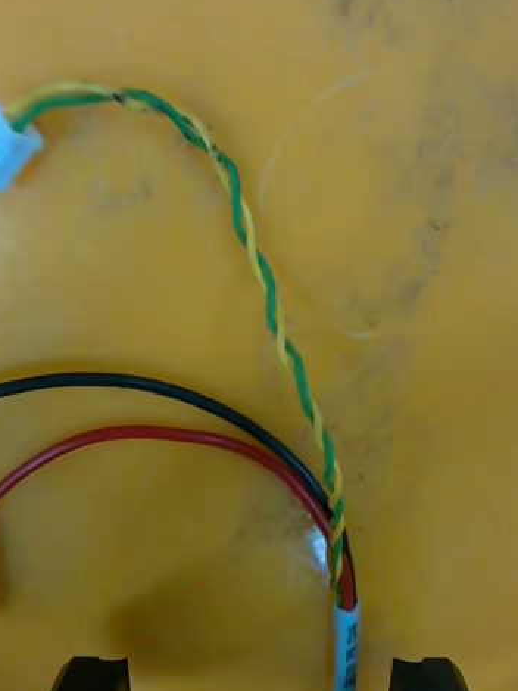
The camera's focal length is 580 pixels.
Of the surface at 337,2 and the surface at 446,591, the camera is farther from the surface at 446,591.
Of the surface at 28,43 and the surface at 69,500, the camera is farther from the surface at 69,500.
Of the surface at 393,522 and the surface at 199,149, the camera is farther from the surface at 393,522.
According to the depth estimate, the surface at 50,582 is 3.7 inches from the camera.
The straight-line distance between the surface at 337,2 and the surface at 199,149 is 0.8 inches.
